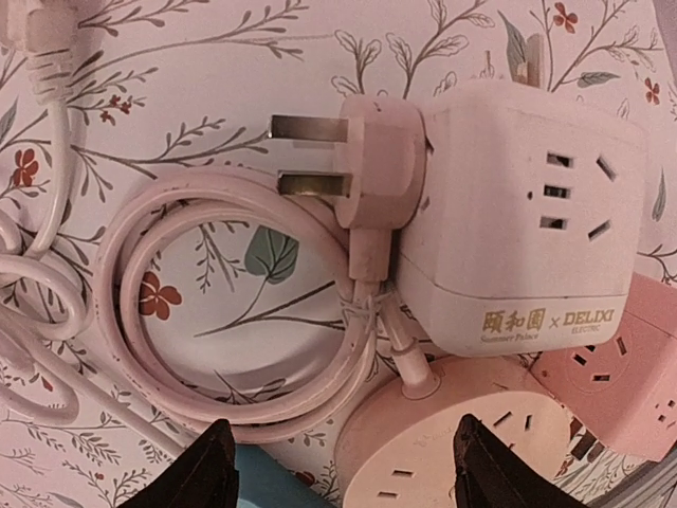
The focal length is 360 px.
Putting the plug near column 380, row 159 and the pale cube socket near column 518, row 222 in a lunchbox without changing their sideways order in the image, on which side does the plug near column 380, row 159 end up: left or right? left
Reading this photo left to right like a line of text, which comes first, the plug near column 380, row 159 or the pale cube socket near column 518, row 222? the plug
To touch the pale cube socket near column 518, row 222, would the camera have to travel farther than the round pink socket near column 444, row 446 is from it? no
